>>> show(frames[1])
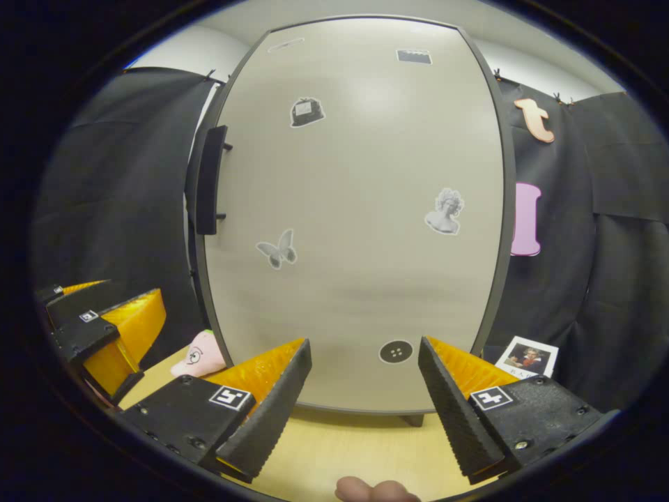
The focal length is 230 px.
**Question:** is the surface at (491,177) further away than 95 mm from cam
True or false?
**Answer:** true

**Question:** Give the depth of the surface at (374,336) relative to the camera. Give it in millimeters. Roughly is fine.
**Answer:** 229 mm

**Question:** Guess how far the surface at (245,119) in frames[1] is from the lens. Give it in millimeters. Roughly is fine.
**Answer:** 220 mm

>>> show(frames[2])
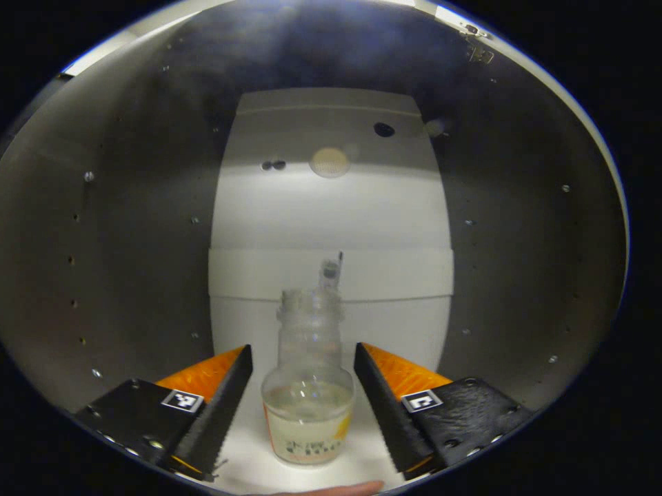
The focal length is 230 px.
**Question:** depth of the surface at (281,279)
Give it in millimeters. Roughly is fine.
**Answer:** 283 mm

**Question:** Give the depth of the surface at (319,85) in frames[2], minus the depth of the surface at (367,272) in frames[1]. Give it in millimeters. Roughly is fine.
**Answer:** 104 mm

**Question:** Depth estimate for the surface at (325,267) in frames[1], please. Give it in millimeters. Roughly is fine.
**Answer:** 226 mm

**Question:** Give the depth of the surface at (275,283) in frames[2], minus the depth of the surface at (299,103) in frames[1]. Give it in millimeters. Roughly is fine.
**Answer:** 76 mm

